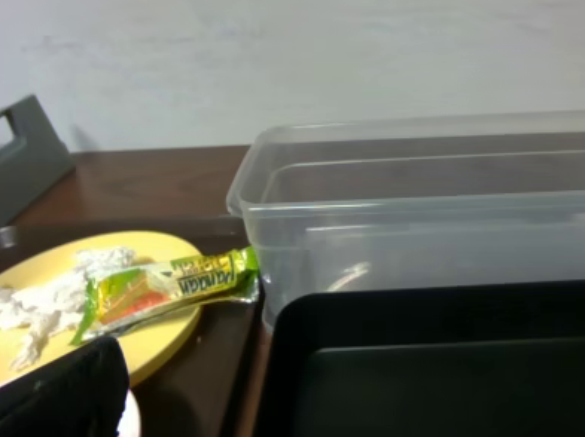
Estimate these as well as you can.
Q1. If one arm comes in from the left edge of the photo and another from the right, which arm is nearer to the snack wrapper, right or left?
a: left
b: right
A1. a

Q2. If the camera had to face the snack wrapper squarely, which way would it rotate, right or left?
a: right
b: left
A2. b

